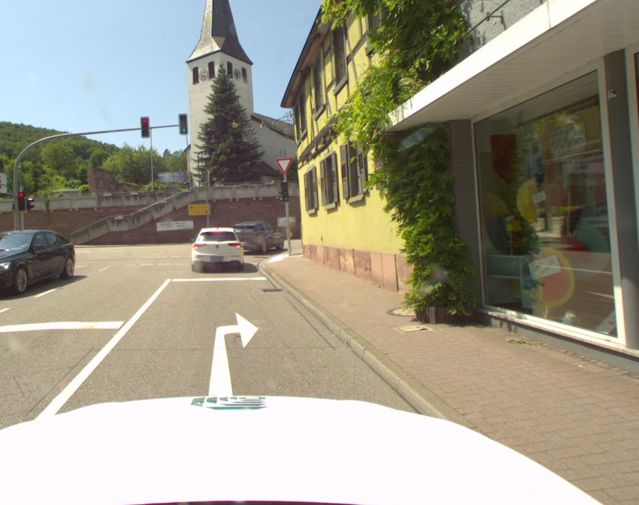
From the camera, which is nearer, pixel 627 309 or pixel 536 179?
pixel 627 309

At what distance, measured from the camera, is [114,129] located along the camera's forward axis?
20978mm

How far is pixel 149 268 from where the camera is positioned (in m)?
15.4

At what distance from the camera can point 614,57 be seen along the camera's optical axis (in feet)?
14.2

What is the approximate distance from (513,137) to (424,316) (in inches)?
102

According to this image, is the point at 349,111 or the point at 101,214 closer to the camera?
the point at 349,111

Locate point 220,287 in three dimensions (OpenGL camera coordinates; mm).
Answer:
(-2457, -852, -10914)

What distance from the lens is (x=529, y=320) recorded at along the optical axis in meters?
5.61

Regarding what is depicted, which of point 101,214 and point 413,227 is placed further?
point 101,214

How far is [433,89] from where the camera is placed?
518cm

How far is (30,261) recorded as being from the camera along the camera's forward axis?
1047cm

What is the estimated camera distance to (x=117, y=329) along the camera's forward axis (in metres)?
6.32

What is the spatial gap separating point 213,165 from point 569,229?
46.8 meters

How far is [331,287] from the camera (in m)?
10.0

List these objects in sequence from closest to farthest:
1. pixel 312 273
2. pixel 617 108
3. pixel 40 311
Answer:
pixel 617 108
pixel 40 311
pixel 312 273

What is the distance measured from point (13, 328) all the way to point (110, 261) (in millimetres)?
13516

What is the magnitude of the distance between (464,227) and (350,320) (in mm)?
1936

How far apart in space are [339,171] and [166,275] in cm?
588

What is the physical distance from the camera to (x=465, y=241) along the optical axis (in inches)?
253

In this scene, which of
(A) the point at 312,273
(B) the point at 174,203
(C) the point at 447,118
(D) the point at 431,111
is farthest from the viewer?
(B) the point at 174,203

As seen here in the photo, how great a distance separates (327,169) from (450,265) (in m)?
8.22

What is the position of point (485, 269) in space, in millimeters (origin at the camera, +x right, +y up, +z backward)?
(2044, -196, -6554)

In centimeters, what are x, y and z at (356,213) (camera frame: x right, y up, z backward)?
(77, 94, -1140)
